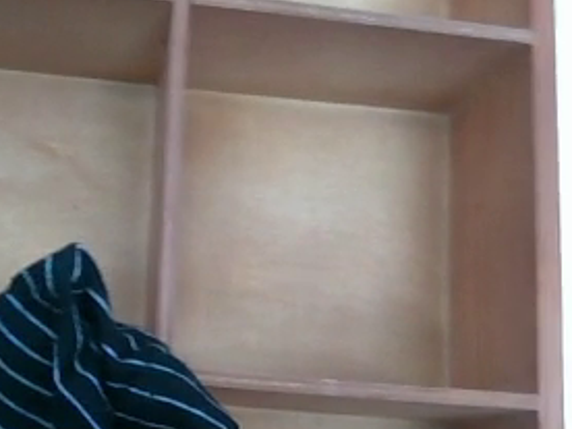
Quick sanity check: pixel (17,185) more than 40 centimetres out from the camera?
no

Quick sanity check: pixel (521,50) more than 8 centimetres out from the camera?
yes

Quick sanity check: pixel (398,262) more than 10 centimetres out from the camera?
yes

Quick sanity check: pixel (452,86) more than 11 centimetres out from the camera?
yes

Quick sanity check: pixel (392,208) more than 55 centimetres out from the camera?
no

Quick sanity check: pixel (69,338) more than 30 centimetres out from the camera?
no

